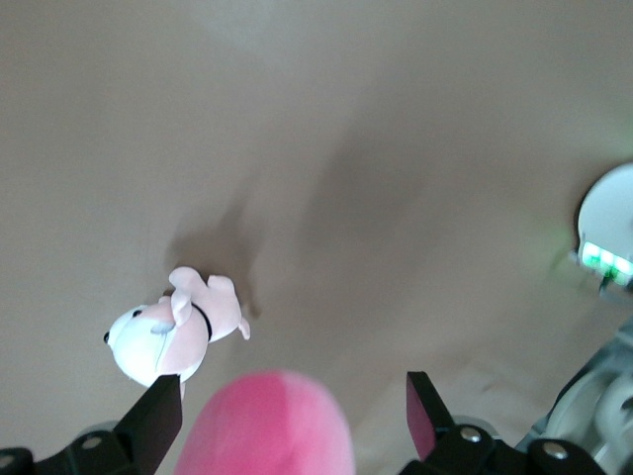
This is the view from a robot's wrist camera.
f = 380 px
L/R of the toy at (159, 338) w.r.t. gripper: left
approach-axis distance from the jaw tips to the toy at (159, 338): 259 mm
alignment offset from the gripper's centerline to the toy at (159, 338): 166 mm to the left, then 83 mm down
